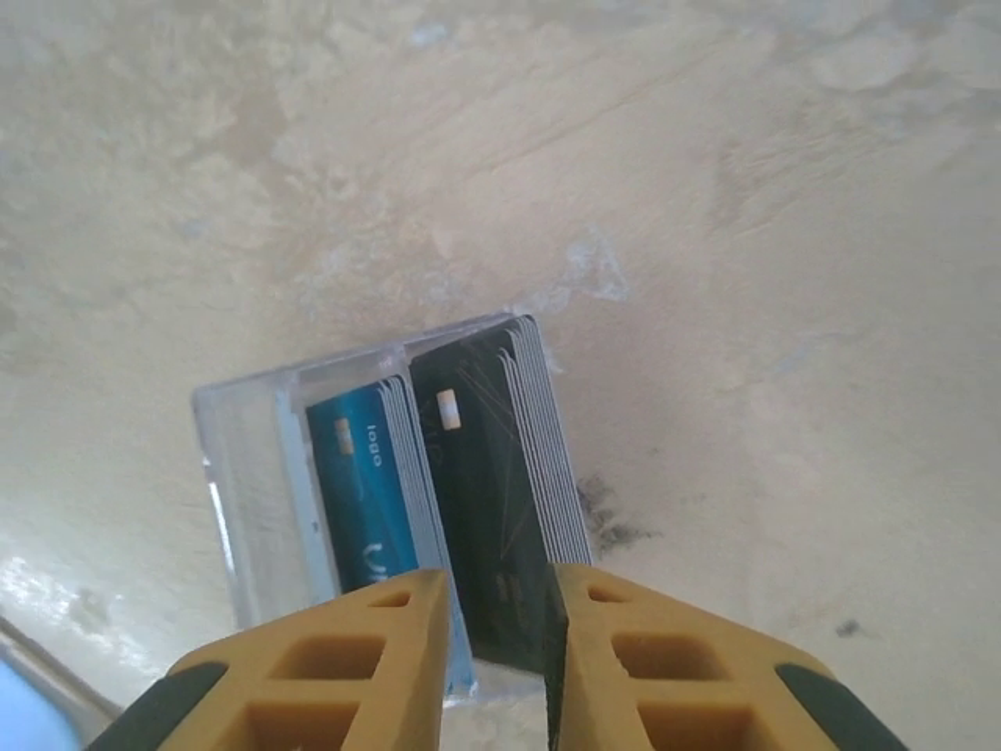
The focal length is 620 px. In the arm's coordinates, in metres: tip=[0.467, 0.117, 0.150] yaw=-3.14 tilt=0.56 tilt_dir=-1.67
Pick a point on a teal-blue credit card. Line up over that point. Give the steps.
Teal-blue credit card: at (349, 429)
Where the gripper would land: (486, 521)
Gap right in the picture ≈ -0.040 m
Gap up in the picture ≈ 0.025 m
Picture right, in the arm's axes = (cos(yaw), sin(yaw)) = (cos(-3.14), sin(-3.14)) = (-1.000, -0.002)
Picture up, in the arm's axes = (-sin(yaw), cos(yaw)) = (0.002, -1.000)
Move = gap right · picture right + gap up · picture up = -0.040 · (-1.000, -0.002) + 0.025 · (0.002, -1.000) = (0.040, -0.025) m
New position = tip + move = (0.467, 0.117) + (0.040, -0.025) = (0.507, 0.092) m
Distance to move = √(0.040² + (-0.025)²) = 0.047 m
Lined up before moving (within 0.02 m)? 0.047 ≥ 0.02, so no
